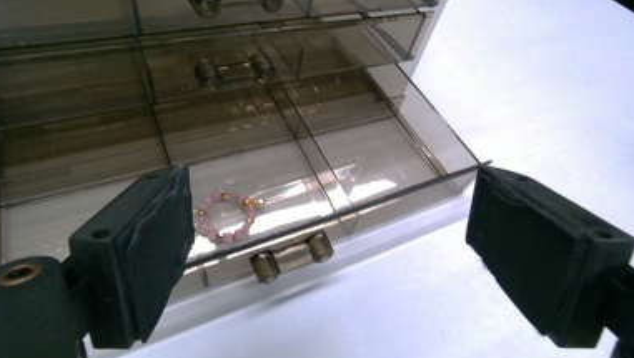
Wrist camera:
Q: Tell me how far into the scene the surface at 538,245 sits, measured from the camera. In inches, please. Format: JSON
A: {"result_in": 3.0}
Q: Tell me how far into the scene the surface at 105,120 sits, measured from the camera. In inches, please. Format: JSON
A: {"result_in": 7.6}
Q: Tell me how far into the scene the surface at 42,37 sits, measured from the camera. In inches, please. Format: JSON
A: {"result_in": 4.7}
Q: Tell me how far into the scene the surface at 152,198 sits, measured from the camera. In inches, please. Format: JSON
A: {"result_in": 3.1}
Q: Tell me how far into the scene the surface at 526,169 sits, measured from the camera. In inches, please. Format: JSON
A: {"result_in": 9.2}
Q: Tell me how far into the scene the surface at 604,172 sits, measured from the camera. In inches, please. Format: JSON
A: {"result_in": 9.8}
